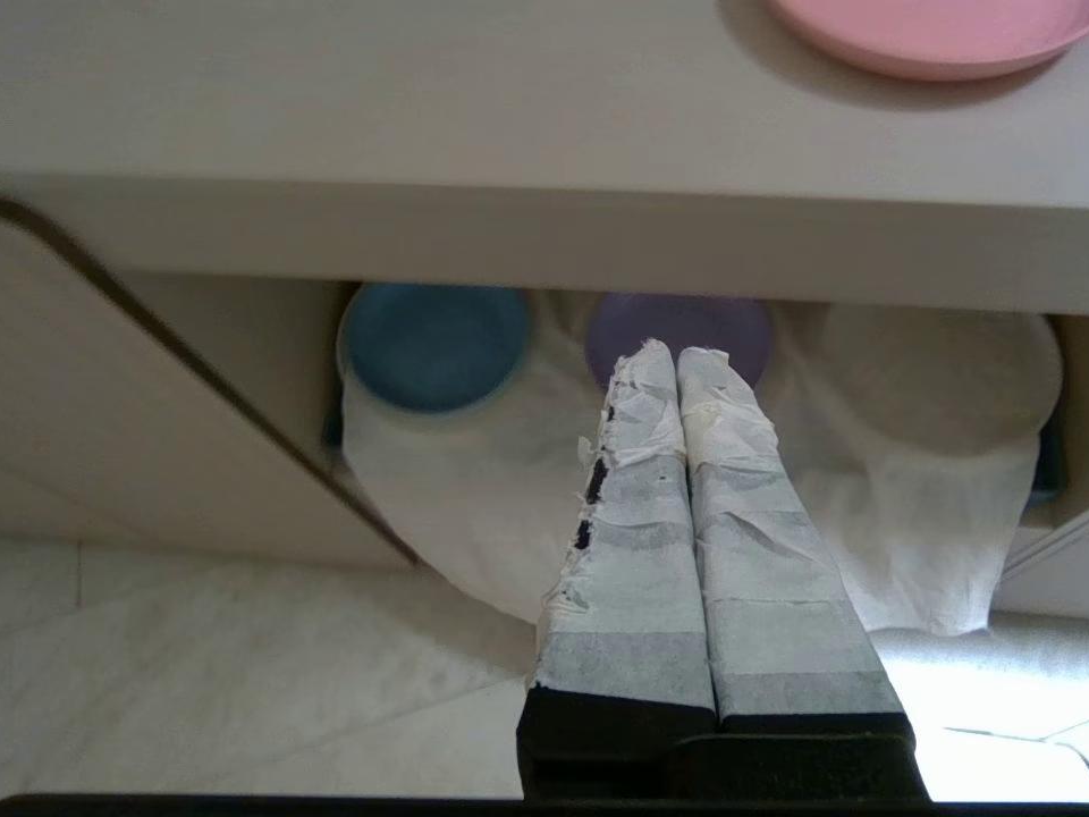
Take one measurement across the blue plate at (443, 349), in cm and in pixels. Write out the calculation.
Real span ≈ 19.4 cm
Edges: (344, 346), (523, 353)
Span in pixels = √((523 − 344)² + (353 − 346)²) = 179 px
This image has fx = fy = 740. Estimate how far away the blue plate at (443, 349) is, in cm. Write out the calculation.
Depth = focal length × real span / span in pixels = 740 × 19.4 / 179 = 80.2 cm
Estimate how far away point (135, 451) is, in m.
0.768
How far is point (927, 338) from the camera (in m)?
0.806
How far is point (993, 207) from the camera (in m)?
0.348
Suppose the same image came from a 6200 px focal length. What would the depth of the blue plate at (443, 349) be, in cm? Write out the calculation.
Depth = focal length × real span / span in pixels = 6200 × 19.4 / 179 = 672.0 cm
